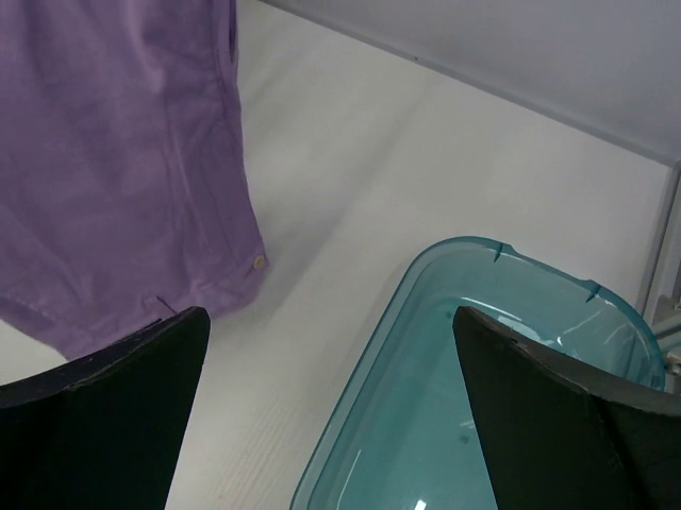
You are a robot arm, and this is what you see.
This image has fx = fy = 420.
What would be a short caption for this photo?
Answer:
Purple garment beside a teal tub
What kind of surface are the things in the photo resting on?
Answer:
They are on a flat, pale, whitish surface.
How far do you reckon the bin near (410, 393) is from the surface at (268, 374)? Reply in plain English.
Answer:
Roughly 155 mm in a straight line.
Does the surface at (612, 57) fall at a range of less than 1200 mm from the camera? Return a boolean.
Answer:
True
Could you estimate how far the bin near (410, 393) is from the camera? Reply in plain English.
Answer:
I'd say 447 mm.
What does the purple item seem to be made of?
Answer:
Woven fabric
